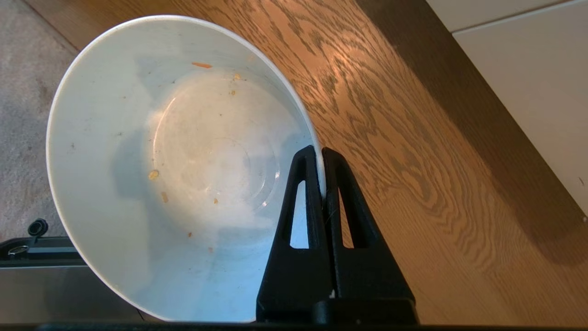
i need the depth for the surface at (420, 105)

Roughly 0.573 metres.

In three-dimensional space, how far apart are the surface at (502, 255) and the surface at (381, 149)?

Roughly 0.391 metres.

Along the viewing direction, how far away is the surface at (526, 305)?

Roughly 0.711 metres.

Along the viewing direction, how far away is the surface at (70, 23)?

Roughly 0.525 metres.

